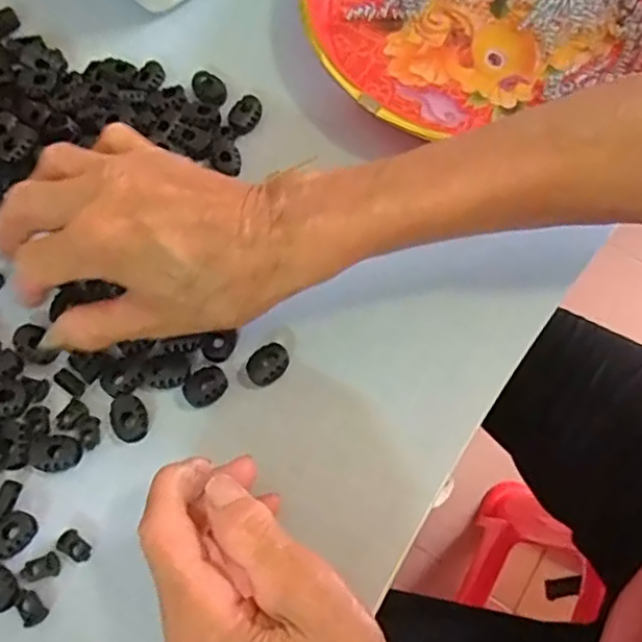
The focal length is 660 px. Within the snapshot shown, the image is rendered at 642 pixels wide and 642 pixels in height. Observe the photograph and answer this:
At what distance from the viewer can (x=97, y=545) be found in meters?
0.294

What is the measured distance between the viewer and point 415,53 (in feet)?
1.277

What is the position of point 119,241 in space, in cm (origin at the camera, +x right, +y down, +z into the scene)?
(-7.8, -3.1, 25.4)

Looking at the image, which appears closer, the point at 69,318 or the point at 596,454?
the point at 69,318

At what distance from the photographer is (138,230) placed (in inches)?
10.08

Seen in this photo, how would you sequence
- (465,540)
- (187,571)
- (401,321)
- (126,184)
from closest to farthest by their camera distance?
(187,571) → (126,184) → (401,321) → (465,540)

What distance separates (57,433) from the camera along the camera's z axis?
308mm

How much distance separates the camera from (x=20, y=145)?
35.0cm

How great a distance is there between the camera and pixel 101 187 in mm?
260

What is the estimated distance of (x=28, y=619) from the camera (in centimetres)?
27.8

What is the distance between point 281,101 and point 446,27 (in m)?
0.110

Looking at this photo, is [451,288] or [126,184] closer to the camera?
[126,184]

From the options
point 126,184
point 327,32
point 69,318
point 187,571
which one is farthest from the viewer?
point 327,32

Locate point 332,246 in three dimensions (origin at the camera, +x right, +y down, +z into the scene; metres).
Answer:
(0.005, -0.030, 0.264)

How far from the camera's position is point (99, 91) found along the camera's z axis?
379 millimetres

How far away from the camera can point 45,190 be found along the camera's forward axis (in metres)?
0.279

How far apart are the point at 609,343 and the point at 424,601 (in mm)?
240

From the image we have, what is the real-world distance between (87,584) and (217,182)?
18.2cm

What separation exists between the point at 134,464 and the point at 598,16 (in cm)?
36.2

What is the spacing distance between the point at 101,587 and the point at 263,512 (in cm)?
9.3

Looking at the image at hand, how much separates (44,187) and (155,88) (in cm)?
13.0

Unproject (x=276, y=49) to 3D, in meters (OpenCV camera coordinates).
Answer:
(-0.027, -0.164, 0.398)

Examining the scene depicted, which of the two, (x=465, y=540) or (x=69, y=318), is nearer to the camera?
(x=69, y=318)
